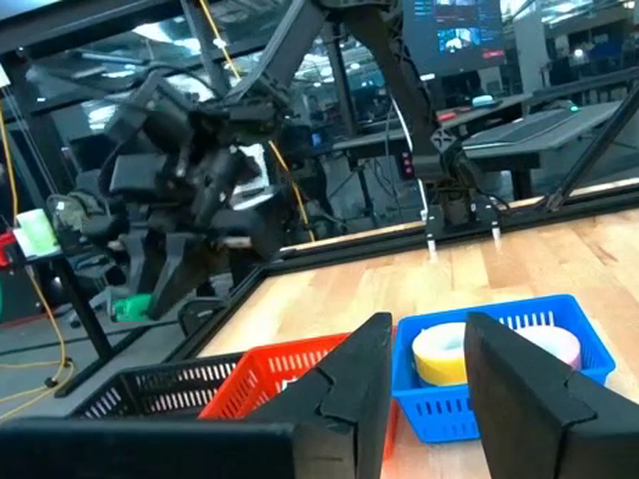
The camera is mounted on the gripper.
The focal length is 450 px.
In the photo, do the fingertips sit to the right or to the left of the blue basket @ 438,409?
a) right
b) left
b
As seen in the frame, on which horizontal side of the pink tape roll @ 552,338 are the fingertips?
a) right
b) left
b
Suppose the gripper extends 0.28 metres forward. Do the fingertips end up short of the point level with the pink tape roll @ 552,338?
a) No
b) Yes
a
